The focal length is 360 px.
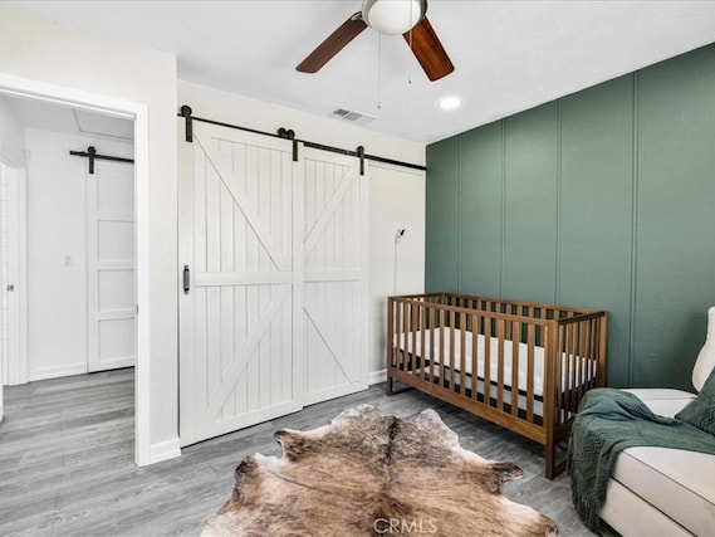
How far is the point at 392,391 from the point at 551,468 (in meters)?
1.51

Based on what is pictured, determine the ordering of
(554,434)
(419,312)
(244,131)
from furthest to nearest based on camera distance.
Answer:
(419,312)
(244,131)
(554,434)

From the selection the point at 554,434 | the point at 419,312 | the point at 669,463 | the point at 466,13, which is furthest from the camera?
the point at 419,312

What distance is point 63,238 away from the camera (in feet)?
11.9

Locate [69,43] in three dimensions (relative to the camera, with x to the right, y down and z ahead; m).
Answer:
(-1.59, -1.24, 1.89)

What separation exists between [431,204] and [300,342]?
2106 mm

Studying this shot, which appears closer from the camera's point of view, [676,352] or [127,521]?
[127,521]

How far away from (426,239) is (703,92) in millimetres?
2358

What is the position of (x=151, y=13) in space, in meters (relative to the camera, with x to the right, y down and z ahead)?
(-1.08, -1.34, 1.81)

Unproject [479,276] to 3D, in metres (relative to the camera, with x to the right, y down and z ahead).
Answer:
(1.18, 0.07, 3.52)

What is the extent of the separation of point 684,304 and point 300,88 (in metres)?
2.92

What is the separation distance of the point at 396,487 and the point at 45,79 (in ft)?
8.95

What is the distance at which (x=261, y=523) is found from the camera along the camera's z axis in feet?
4.40

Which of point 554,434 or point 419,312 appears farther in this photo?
point 419,312

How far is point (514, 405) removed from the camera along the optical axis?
94.3 inches

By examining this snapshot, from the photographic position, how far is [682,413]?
73.5 inches

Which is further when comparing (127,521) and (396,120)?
(396,120)

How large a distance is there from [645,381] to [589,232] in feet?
3.51

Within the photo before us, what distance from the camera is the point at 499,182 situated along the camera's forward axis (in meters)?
3.32

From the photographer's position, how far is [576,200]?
2793 millimetres

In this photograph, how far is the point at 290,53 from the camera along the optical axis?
7.22 feet

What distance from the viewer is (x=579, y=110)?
2744mm

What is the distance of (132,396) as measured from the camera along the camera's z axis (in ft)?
10.5
